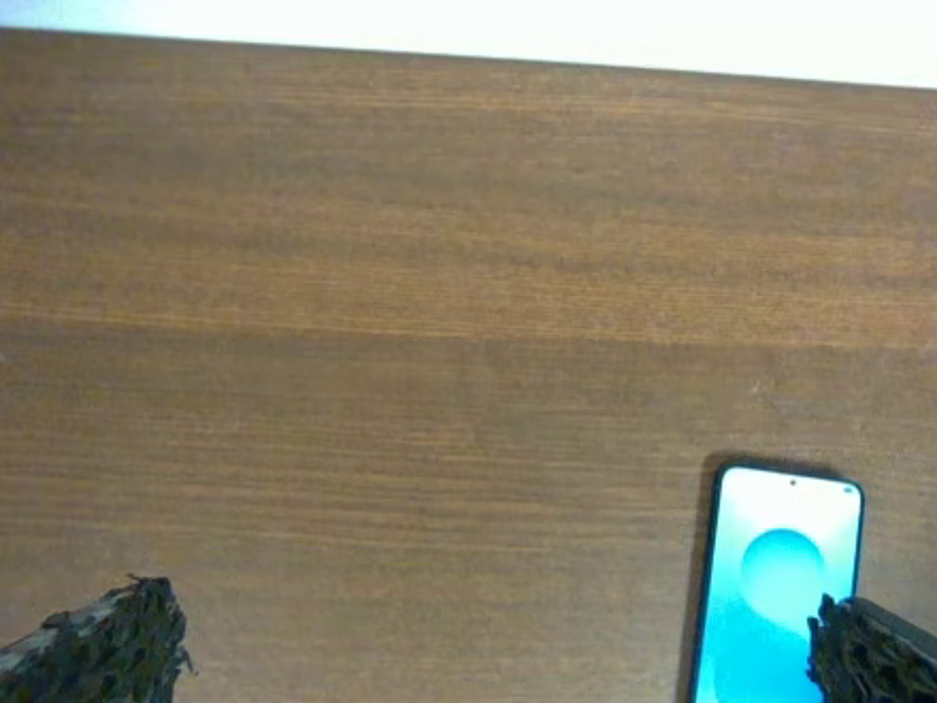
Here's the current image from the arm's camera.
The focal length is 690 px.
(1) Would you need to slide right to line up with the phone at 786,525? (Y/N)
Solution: Y
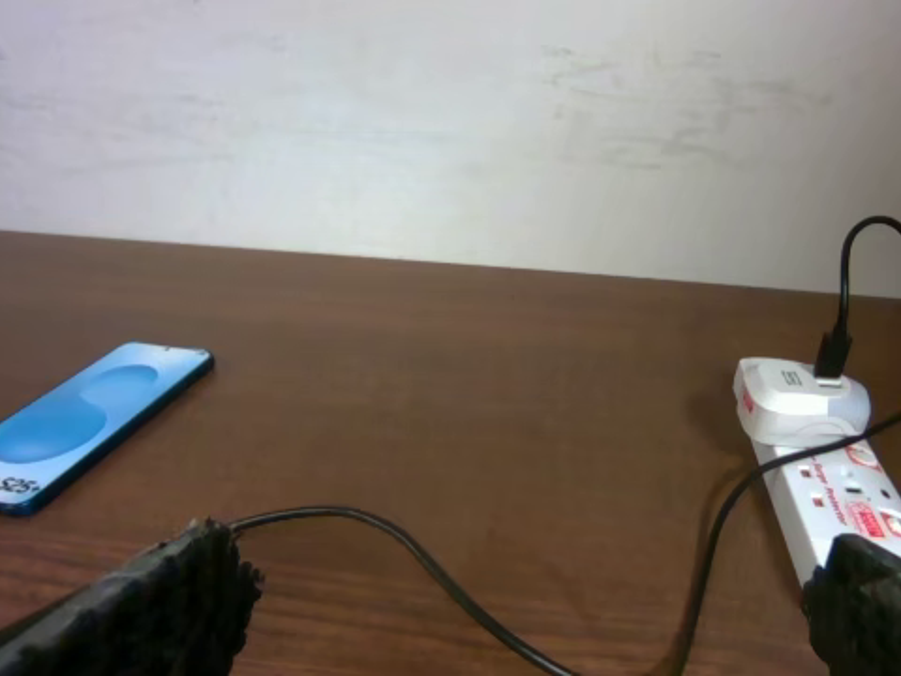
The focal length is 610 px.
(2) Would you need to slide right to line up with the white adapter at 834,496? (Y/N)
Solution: Y
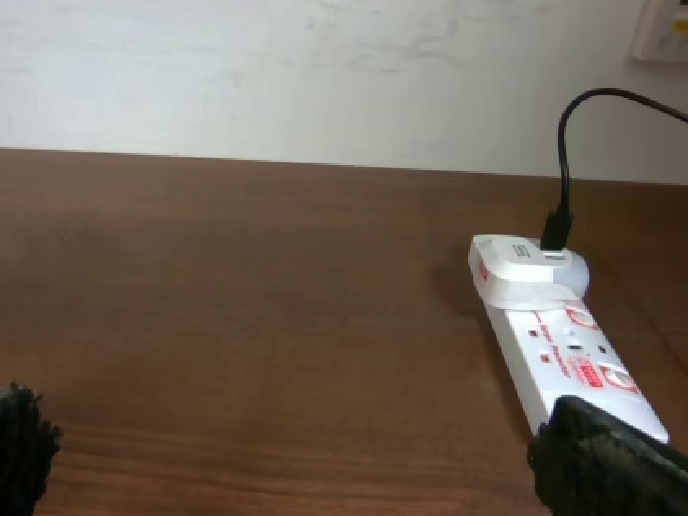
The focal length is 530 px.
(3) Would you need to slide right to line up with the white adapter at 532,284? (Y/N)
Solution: Y
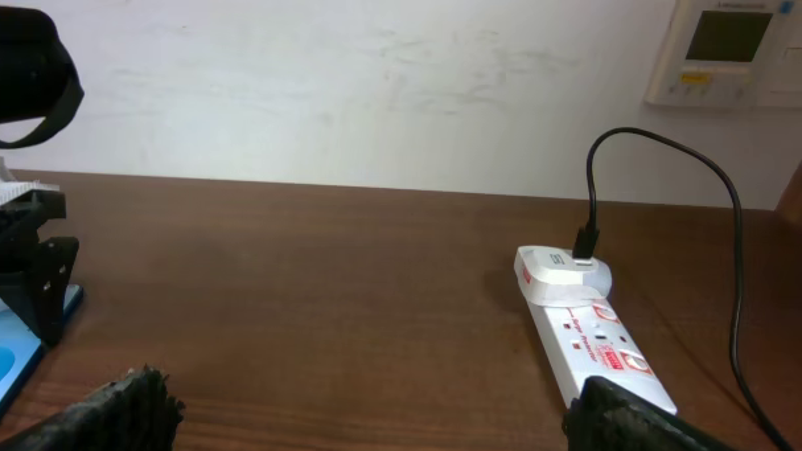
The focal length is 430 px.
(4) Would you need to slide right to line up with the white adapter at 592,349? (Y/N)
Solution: Y
